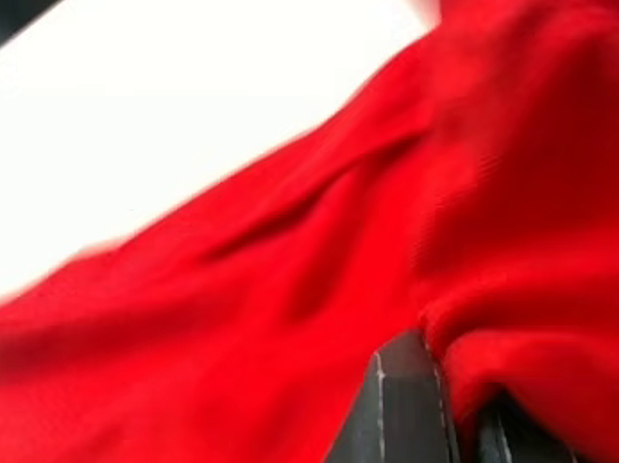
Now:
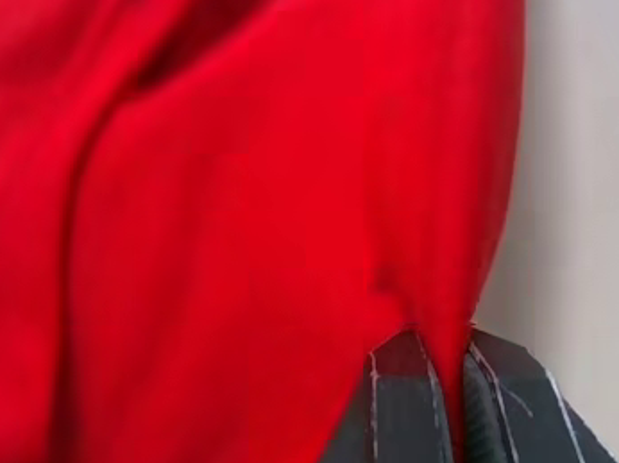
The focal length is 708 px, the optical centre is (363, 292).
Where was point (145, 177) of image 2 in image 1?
[349, 352]
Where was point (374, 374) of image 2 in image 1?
on the gripper
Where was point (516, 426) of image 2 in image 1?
on the gripper
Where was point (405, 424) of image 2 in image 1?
on the gripper
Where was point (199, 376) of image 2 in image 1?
out of view
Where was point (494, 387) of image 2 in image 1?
on the gripper
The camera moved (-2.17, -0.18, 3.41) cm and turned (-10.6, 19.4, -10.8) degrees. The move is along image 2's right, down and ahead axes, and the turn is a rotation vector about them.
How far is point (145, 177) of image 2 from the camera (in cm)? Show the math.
In image 1: (349, 352)
Lens distortion: small
With the camera's turn undone = (349, 352) rotated by (10.6, -19.4, 10.8) degrees = (99, 192)
Disparity in x = 99 - 145 = -46 px
Pixels from centre = 99 - 363 = -264 px
Depth = (focal length * move right - pixels from centre * move ahead) / disparity = (708 * (-2.17) - (-264) * 3.41) / (-46) = (-1536.36 - (-900.24)) / (-46) = -636.12 / (-46) = 13.8 cm
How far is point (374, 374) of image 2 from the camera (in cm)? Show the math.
In image 1: it moves with the camera, so can't triangulate
Depth by eye ≈ 7.5 cm
